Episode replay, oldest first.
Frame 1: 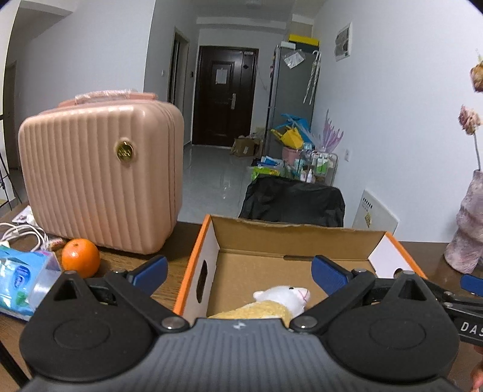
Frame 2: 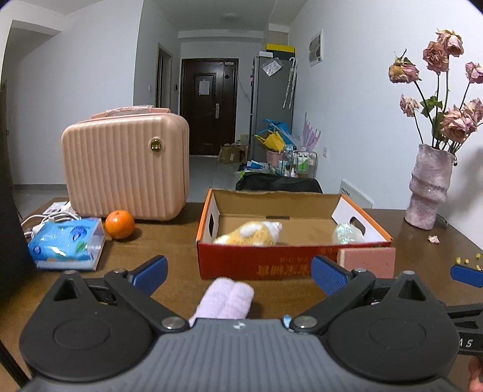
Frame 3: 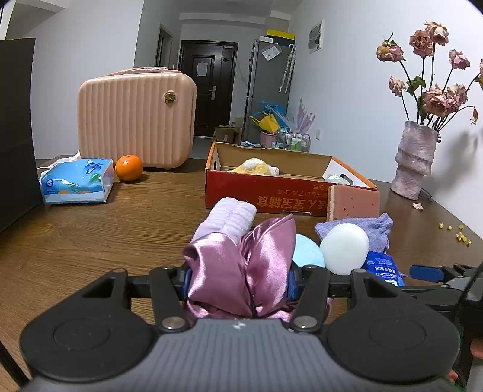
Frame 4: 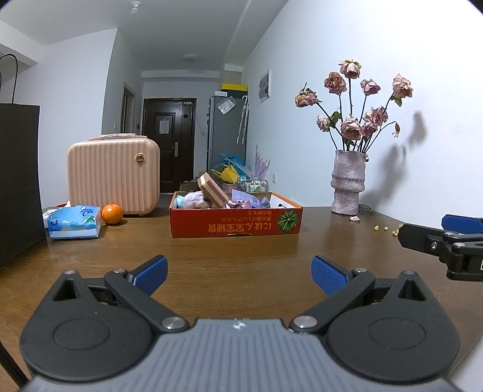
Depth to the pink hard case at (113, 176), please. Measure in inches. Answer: 23.1 inches.
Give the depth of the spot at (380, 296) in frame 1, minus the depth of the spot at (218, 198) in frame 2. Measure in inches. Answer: -17.1 inches.
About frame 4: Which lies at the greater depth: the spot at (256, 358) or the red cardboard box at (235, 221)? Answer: The red cardboard box at (235, 221).
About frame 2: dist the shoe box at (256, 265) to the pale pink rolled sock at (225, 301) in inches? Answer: 3.9 inches.
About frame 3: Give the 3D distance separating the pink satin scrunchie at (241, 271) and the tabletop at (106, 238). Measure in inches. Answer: 9.6 inches.
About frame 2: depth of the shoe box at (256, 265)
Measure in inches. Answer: 12.6 inches.
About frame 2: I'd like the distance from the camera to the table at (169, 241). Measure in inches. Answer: 16.6 inches.
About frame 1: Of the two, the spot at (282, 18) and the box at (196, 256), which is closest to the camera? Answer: The box at (196, 256).
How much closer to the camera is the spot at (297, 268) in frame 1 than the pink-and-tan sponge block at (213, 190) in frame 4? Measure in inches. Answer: 7.5 inches.
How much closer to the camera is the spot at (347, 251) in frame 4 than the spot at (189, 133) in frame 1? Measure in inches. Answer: 153.4 inches.
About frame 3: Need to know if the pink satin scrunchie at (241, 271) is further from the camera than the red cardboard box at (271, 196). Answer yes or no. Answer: No.
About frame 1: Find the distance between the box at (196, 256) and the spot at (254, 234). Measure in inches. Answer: 5.1 inches.
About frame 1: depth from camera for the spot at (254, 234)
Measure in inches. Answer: 14.2 inches.
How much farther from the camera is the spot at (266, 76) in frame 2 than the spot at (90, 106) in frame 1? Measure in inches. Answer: 92.8 inches.
